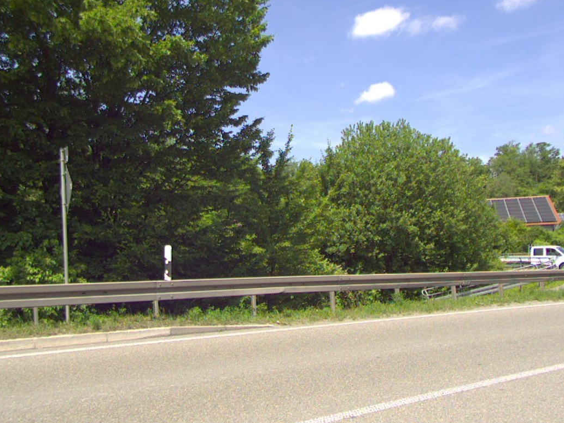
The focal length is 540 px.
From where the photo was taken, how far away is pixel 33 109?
9738 millimetres

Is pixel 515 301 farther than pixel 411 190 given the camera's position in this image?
No

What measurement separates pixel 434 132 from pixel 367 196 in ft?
20.9

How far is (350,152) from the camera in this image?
2668 cm

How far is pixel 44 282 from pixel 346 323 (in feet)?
17.5

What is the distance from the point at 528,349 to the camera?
7.65m

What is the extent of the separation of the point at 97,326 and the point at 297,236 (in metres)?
8.38

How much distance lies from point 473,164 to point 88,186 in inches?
741

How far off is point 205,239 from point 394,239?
1399 centimetres

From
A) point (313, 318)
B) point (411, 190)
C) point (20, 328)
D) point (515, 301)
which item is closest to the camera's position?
point (20, 328)

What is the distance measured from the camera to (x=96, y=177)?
11123mm

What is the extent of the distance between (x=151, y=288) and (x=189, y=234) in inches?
162

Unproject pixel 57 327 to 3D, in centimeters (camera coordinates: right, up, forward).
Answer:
(-315, -157, 723)

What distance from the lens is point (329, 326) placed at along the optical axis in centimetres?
894

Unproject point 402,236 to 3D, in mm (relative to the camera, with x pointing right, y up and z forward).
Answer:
(5110, -1062, 23799)

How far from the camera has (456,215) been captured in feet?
76.7

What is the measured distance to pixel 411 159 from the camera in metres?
24.6

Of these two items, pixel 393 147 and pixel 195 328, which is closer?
pixel 195 328

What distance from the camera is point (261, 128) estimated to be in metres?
14.6

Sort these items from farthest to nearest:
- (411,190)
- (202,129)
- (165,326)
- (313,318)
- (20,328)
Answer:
1. (411,190)
2. (202,129)
3. (313,318)
4. (165,326)
5. (20,328)

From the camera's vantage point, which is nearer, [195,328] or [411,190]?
[195,328]

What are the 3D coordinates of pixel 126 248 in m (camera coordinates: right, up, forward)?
(-3.23, -0.73, 10.84)

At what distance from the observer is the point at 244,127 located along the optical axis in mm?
14200
